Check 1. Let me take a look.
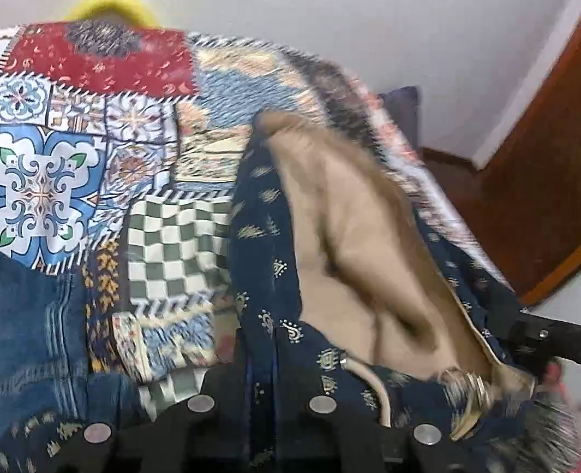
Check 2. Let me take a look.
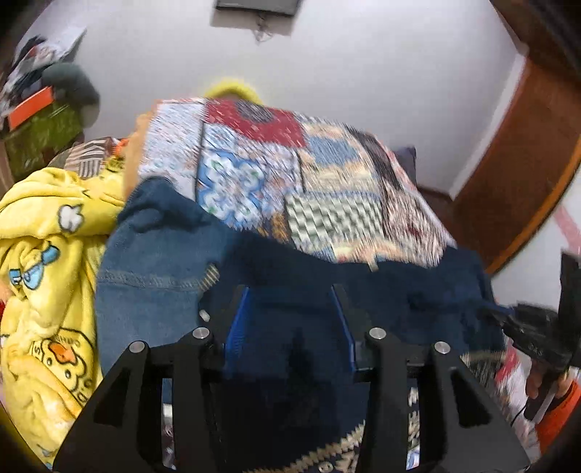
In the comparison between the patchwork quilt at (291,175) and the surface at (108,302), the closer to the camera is the surface at (108,302).
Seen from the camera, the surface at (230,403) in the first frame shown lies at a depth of 2.9 inches.
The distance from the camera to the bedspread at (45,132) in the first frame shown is 9.2 inches.
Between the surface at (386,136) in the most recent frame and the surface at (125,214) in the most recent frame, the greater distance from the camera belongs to the surface at (386,136) in the most recent frame.
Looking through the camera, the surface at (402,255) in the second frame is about 12.3 inches away.
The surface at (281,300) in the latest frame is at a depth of 7.4 inches.
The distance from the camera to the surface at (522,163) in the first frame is 62.4 inches.
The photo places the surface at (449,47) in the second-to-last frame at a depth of 48.5 inches.
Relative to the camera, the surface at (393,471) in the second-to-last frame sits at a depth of 2.4 inches.
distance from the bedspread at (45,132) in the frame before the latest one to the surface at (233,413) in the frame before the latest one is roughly 11.7 inches
